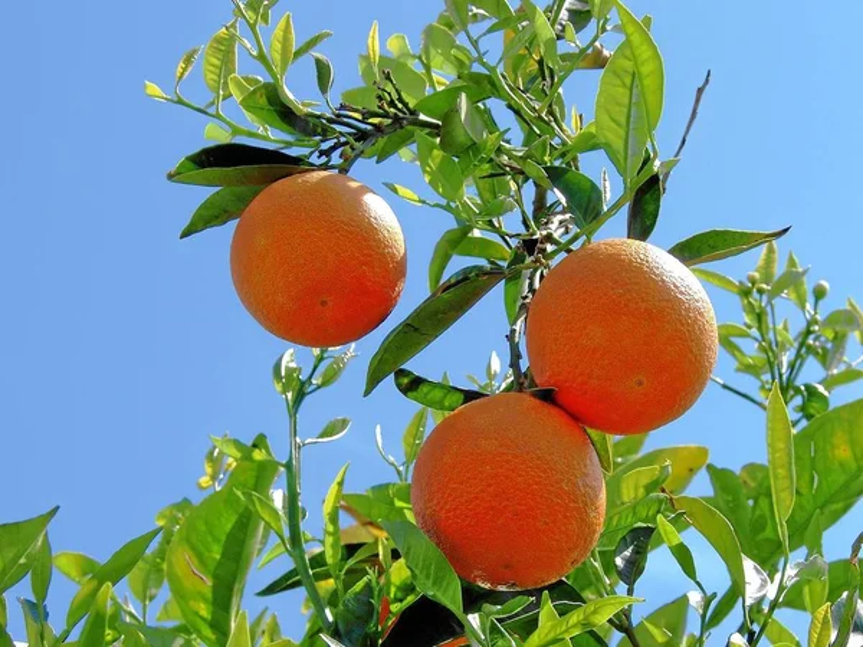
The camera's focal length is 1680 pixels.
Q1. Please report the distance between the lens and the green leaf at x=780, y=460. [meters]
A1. 0.653 m

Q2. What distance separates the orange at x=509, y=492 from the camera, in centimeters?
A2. 64.7 cm

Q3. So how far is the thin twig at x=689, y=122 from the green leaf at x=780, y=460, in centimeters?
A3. 17.1 cm

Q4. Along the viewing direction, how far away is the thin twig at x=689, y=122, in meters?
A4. 0.745 m

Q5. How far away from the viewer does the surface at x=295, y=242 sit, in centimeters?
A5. 70.5 cm

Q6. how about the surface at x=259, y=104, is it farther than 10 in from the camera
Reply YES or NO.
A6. YES

